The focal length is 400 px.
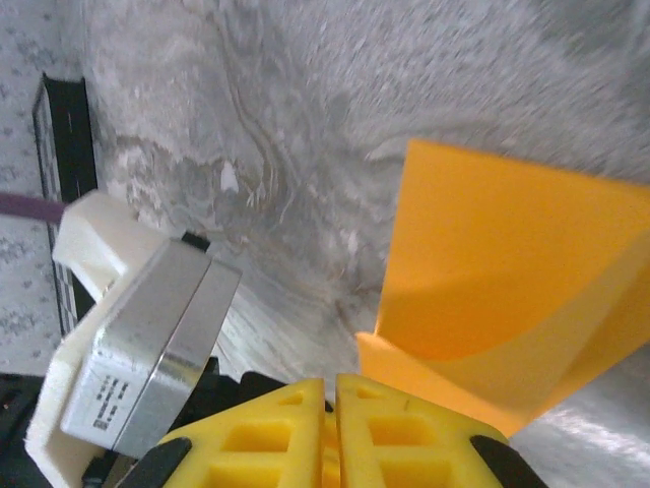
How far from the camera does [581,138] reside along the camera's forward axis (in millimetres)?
91

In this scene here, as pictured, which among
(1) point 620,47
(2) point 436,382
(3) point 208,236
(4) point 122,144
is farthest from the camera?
(4) point 122,144

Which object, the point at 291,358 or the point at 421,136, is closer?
the point at 421,136

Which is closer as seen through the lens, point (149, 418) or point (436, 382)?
point (149, 418)

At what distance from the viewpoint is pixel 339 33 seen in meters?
0.147

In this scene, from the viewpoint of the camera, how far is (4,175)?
57.5cm

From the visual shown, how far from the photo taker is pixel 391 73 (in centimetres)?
13.1

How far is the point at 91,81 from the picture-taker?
46.5cm

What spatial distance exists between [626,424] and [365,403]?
0.212 ft

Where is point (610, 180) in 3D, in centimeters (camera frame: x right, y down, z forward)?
(6.4, -1.4, 8.8)

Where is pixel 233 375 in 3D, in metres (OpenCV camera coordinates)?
(-0.059, 0.084, 0.252)

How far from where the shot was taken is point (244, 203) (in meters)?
0.216

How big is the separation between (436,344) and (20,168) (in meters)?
0.690

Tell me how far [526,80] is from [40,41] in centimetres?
72.9

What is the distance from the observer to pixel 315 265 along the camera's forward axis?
0.571ft

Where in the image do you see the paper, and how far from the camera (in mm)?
[499, 264], 106 mm

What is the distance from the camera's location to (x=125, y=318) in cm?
8.7
